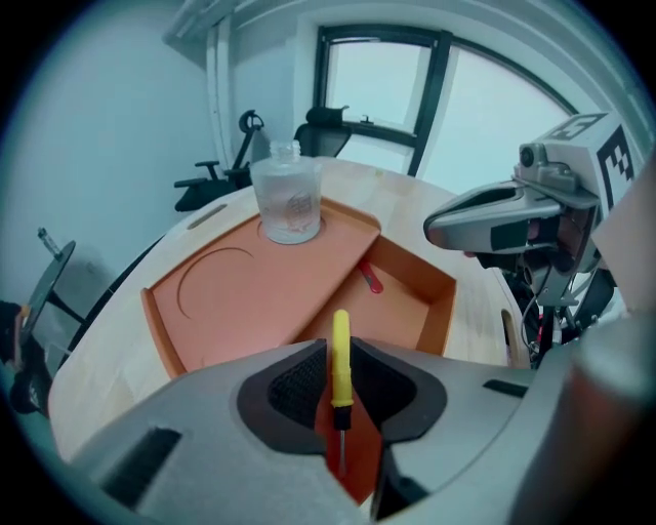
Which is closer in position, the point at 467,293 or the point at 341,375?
the point at 341,375

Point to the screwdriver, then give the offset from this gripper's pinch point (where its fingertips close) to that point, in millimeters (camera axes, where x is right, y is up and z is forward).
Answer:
[339, 354], offset (-3, -14, -6)

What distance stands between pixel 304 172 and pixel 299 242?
2.70 inches

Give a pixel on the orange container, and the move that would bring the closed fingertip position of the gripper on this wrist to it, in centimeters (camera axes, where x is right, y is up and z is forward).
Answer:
(229, 304), offset (-8.9, 2.1, -0.3)

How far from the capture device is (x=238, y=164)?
909 millimetres

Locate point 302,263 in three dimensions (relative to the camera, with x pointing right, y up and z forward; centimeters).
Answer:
(-2.8, -0.1, 14.3)

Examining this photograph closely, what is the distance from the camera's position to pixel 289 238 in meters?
0.149

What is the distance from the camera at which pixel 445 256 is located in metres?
0.280

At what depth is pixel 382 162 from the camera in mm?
1128

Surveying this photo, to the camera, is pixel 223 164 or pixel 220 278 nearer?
pixel 220 278

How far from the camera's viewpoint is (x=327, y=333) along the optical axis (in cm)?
16.6

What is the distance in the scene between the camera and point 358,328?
172mm

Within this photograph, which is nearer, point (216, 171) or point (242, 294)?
point (242, 294)

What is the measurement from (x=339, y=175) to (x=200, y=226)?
18.36 inches

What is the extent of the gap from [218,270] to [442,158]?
4.790 ft

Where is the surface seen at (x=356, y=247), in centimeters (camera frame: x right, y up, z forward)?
(2.5, 1.6, 16.3)

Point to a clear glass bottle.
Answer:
(287, 203)

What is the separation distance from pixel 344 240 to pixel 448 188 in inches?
54.52

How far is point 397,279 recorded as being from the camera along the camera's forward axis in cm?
21.8

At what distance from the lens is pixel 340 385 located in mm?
93
